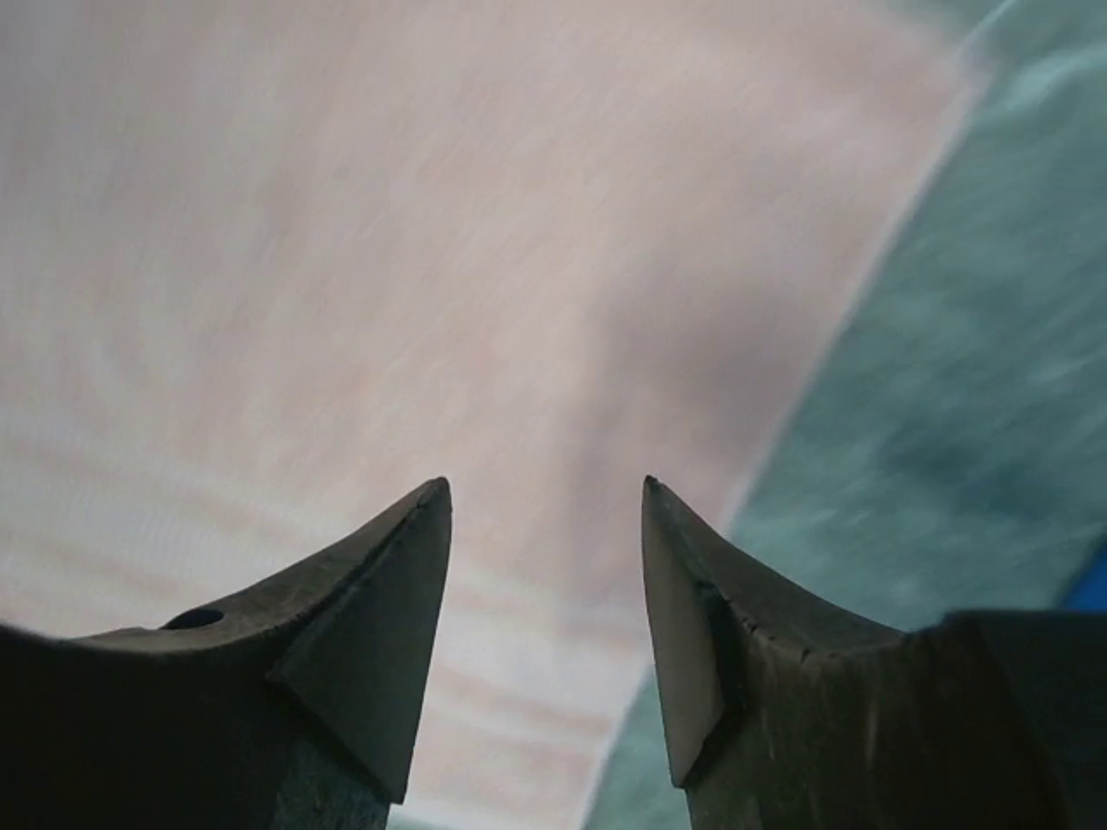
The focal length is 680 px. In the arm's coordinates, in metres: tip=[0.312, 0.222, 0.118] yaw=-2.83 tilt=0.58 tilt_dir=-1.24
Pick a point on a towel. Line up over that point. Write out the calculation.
Towel: pixel (336, 251)
Where the gripper would land: (559, 374)
Gap right in the picture ≈ -0.079 m
Gap up in the picture ≈ 0.044 m
Picture right, in the arm's axes = (cos(yaw), sin(yaw)) = (cos(-2.83), sin(-2.83)) = (-0.952, -0.307)
Picture up, in the arm's axes = (-sin(yaw), cos(yaw)) = (0.307, -0.952)
Move = gap right × picture right + gap up × picture up = -0.079 × (-0.952, -0.307) + 0.044 × (0.307, -0.952) = (0.089, -0.018) m
Goal = tip + move = (0.312, 0.222) + (0.089, -0.018) = (0.401, 0.204) m
Distance to move = √(0.089² + (-0.018)²) = 0.091 m
Already lined up (within 0.02 m)? 0.091 ≥ 0.02, so no
